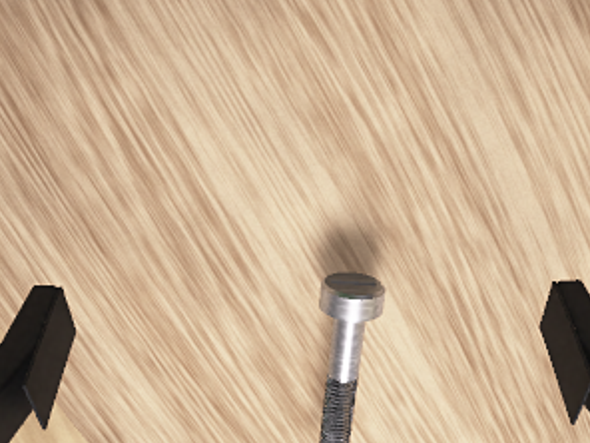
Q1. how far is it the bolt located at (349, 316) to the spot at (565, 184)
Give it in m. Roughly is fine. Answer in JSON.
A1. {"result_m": 0.08}

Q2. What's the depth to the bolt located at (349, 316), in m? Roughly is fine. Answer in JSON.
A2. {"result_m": 0.19}

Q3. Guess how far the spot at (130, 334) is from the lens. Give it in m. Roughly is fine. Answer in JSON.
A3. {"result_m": 0.21}

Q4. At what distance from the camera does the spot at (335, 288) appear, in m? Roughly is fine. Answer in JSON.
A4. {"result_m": 0.19}

